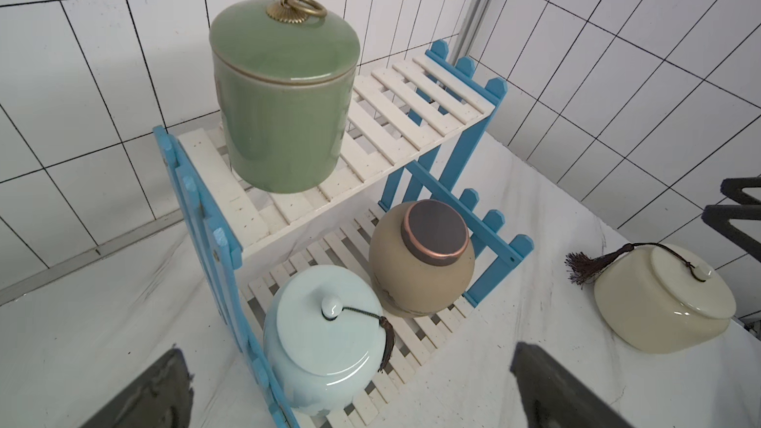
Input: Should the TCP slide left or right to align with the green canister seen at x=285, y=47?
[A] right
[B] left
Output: [B]
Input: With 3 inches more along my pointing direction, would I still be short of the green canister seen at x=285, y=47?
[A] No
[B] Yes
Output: [B]
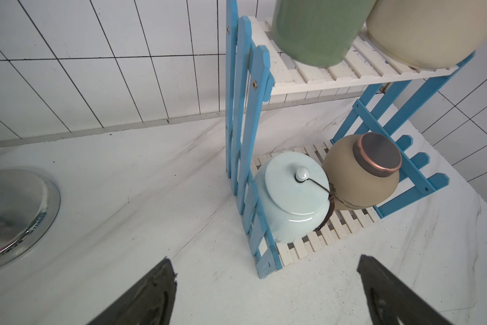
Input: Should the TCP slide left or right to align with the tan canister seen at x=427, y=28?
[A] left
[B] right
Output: [B]
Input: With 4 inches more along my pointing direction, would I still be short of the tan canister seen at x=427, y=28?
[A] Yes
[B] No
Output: [A]
